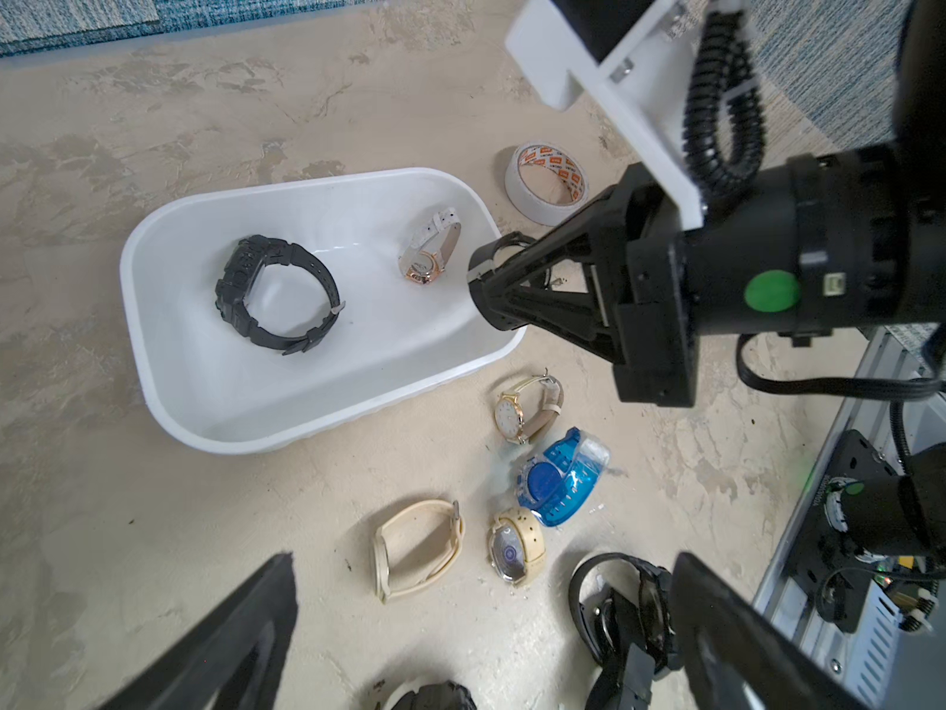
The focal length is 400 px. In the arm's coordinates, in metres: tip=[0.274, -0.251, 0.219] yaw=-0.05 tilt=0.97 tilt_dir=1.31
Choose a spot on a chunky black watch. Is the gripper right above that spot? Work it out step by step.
Chunky black watch: at (258, 252)
Where the gripper would land: (401, 563)
Error right in the image ≈ -0.116 m
Error up in the image ≈ 0.176 m
Image right, in the arm's axes = (cos(yaw), sin(yaw)) = (cos(-0.05), sin(-0.05)) = (0.999, -0.050)
Image up, in the arm's axes = (-sin(yaw), cos(yaw)) = (0.050, 0.999)
Move = error right * image right + error up * image up = -0.116 * (0.999, -0.050) + 0.176 * (0.050, 0.999) = (-0.107, 0.182) m
New position = tip + move = (0.274, -0.251) + (-0.107, 0.182) = (0.167, -0.069) m
Length of the move = sqrt((-0.107)^2 + 0.182^2) = 0.211 m
Lined up (within 0.02 m)? 0.211 >= 0.02, so no
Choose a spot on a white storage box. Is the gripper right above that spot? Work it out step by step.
White storage box: at (238, 397)
Where the gripper would land: (401, 563)
Error right in the image ≈ -0.119 m
Error up in the image ≈ 0.095 m
Image right, in the arm's axes = (cos(yaw), sin(yaw)) = (cos(-0.05), sin(-0.05)) = (0.999, -0.050)
Image up, in the arm's axes = (-sin(yaw), cos(yaw)) = (0.050, 0.999)
Move = error right * image right + error up * image up = -0.119 * (0.999, -0.050) + 0.095 * (0.050, 0.999) = (-0.114, 0.101) m
New position = tip + move = (0.274, -0.251) + (-0.114, 0.101) = (0.160, -0.150) m
Length of the move = sqrt((-0.114)^2 + 0.101^2) = 0.152 m
Lined up (within 0.02 m)? 0.152 >= 0.02, so no
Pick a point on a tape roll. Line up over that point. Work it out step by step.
Tape roll: at (546, 213)
Where the gripper would land: (401, 563)
Error right in the image ≈ 0.119 m
Error up in the image ≈ 0.300 m
Image right, in the arm's axes = (cos(yaw), sin(yaw)) = (cos(-0.05), sin(-0.05)) = (0.999, -0.050)
Image up, in the arm's axes = (-sin(yaw), cos(yaw)) = (0.050, 0.999)
Move = error right * image right + error up * image up = 0.119 * (0.999, -0.050) + 0.300 * (0.050, 0.999) = (0.134, 0.294) m
New position = tip + move = (0.274, -0.251) + (0.134, 0.294) = (0.408, 0.043) m
Length of the move = sqrt(0.134^2 + 0.294^2) = 0.323 m
Lined up already (within 0.02 m)? 0.323 >= 0.02, so no
